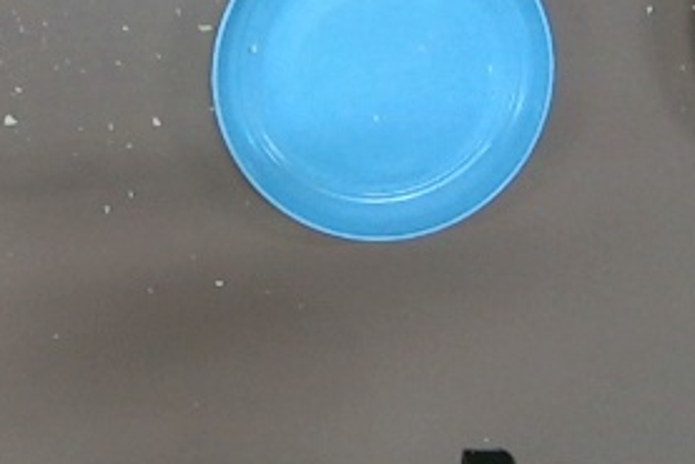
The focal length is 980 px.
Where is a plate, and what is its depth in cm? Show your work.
Position in the image: (385, 48)
Opposite edges: (214, 71), (553, 71)
Apparent span = 553 - 214 = 339 px
Real span ~ 19.7 cm
Depth = focal length * real span / apparent span = 980 * 19.7 / 339 = 56.9 cm
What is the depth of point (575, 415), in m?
0.63
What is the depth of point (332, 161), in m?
0.59
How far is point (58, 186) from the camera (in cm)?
59.8
